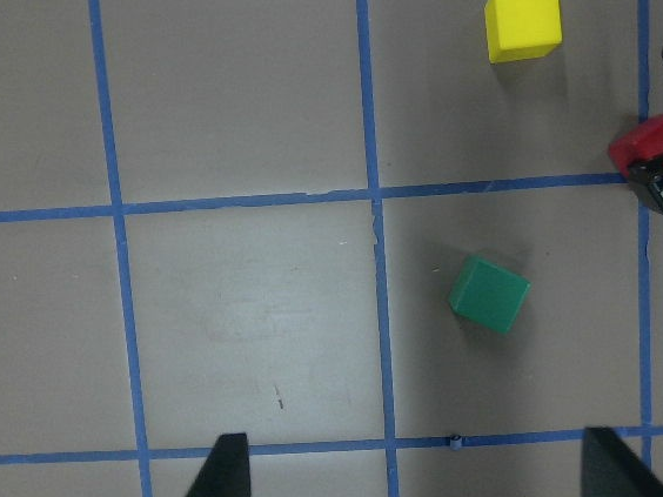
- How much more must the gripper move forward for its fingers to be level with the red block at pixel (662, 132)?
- 11.3 inches
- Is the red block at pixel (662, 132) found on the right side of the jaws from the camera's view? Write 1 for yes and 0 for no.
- 1
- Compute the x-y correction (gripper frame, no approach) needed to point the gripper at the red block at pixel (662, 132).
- right 8.6 inches and up 4.6 inches
